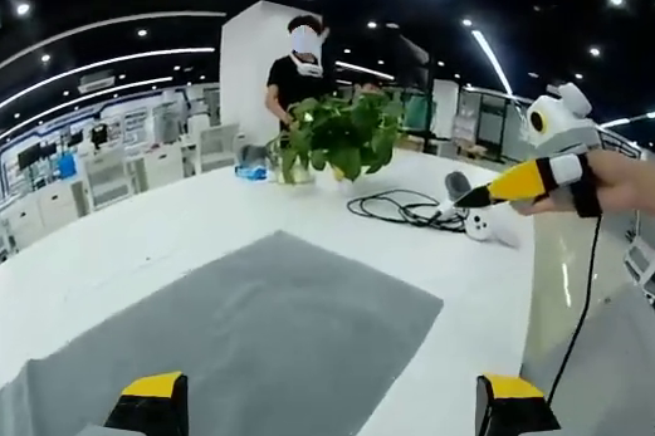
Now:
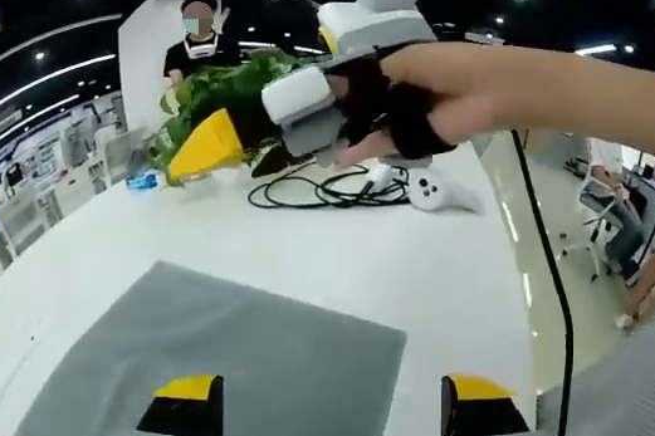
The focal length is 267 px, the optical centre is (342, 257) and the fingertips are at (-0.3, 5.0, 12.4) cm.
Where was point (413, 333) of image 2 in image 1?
[450, 304]
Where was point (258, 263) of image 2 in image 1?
[355, 247]
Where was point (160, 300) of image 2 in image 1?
[280, 254]
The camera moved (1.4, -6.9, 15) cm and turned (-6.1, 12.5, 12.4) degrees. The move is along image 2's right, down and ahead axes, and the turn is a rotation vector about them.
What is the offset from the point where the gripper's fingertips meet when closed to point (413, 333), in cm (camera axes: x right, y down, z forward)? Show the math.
In image 1: (450, 304)
Lens distortion: small
Corrected for the turn = (450, 304) rotated by (6.1, -12.5, -12.4) degrees = (390, 257)
Disparity in y = 257 − 333 = -76 px
Pixels from centre = 257 − 257 = 0 px
Depth = (focal length × move down − pixels from centre × move ahead) ÷ disparity = (267 × (-6.9) − 0 × 15) ÷ (-76) = (-1842.3 − 0) ÷ (-76) = -1842.3 ÷ (-76) = 24.2 cm
Right of the camera ≈ 6.8 cm
Down from the camera ≈ 7.3 cm
Offset = (right, down, depth) − fingertips = (6.8, 7.3, 24.2) − (-0.3, 5.0, 12.4) = (7.1, 2.3, 11.8) cm
Would the fingertips close on that exact spot? no
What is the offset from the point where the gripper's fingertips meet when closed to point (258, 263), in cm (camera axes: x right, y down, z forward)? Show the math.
In image 1: (355, 247)
Lens distortion: small
Corrected for the turn = (355, 247) rotated by (6.1, -12.5, -12.4) degrees = (291, 222)
Disparity in y = 222 − 263 = -41 px
Pixels from centre = 222 − 257 = -35 px
Depth = (focal length × move down − pixels from centre × move ahead) ÷ disparity = (267 × (-6.9) − (-35) × 15) ÷ (-41) = (-1842.3 − (-525)) ÷ (-41) = -1317.3 ÷ (-41) = 32.1 cm
Right of the camera ≈ -10.5 cm
Down from the camera ≈ 0.7 cm
Offset = (right, down, depth) − fingertips = (-10.5, 0.7, 32.1) − (-0.3, 5.0, 12.4) = (-10.2, -4.3, 19.7) cm
Would the fingertips close on that exact spot? no
